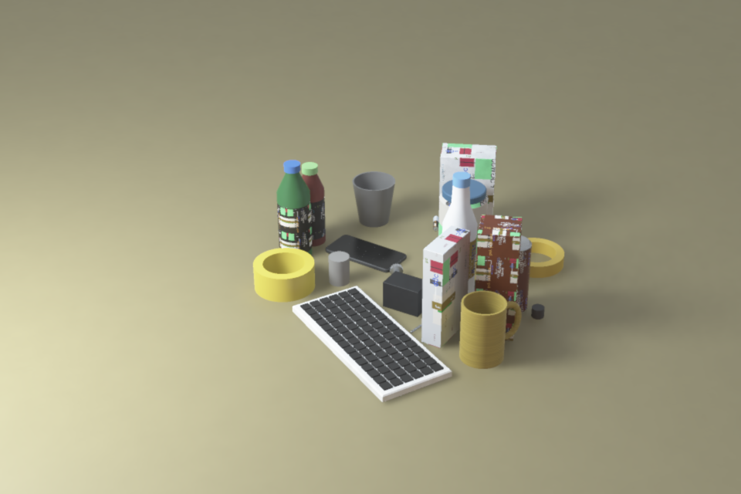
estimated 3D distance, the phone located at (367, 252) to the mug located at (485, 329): 0.4m
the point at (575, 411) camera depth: 1.8m
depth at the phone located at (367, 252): 2.2m
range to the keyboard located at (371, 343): 1.9m
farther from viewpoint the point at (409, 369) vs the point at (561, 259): The point at (561, 259)
